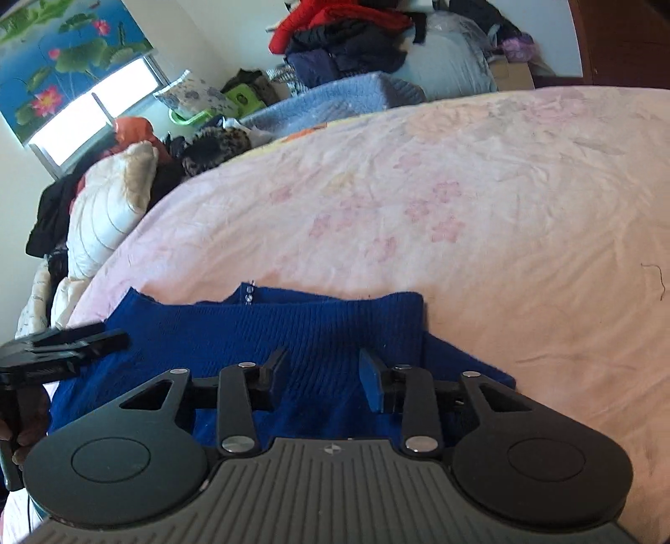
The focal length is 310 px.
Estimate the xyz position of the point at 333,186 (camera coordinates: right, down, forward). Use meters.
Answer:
(0.002, -0.089, 0.285)

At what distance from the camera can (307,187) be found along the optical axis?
0.998 ft

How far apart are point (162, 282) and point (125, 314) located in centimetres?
6.0

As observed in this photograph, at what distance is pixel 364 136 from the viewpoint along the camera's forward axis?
335 mm

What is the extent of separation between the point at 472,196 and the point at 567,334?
0.393 ft

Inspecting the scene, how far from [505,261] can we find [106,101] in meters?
2.413

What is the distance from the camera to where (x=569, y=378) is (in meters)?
0.101

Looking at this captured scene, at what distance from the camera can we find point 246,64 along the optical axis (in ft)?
6.709

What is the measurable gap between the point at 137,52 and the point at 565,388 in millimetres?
2694

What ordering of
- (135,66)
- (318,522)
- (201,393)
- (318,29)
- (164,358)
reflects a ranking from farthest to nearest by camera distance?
1. (135,66)
2. (318,29)
3. (164,358)
4. (201,393)
5. (318,522)

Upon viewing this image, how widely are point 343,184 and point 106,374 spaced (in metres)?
0.289

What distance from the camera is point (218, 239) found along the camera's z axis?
0.315 m

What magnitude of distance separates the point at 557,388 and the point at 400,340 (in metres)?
0.078

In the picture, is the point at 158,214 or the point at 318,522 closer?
the point at 318,522

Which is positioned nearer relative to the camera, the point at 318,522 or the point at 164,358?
the point at 318,522

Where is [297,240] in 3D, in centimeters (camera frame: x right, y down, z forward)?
(-2.7, -3.3, 25.3)

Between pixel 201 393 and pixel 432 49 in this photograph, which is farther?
pixel 432 49

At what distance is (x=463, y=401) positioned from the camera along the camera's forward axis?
0.076 meters

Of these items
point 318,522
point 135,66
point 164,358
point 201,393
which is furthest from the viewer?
point 135,66

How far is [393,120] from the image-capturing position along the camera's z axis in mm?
332

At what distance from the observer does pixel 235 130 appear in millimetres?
564

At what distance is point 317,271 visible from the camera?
0.220 metres

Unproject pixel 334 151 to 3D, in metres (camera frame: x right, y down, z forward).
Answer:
(0.004, -0.149, 0.338)
